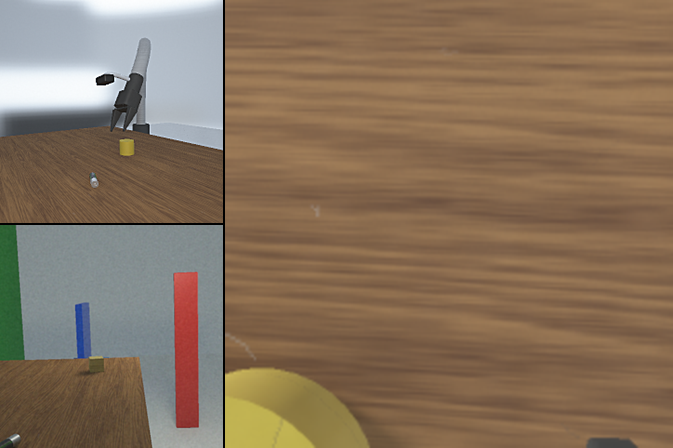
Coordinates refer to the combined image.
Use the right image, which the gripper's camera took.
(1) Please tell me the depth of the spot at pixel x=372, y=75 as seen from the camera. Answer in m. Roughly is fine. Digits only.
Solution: 0.21
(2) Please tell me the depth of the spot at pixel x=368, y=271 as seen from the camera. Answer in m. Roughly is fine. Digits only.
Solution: 0.21
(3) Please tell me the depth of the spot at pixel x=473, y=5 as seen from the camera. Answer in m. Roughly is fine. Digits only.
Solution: 0.21
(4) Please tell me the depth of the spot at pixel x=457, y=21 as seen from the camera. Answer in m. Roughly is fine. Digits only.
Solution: 0.21
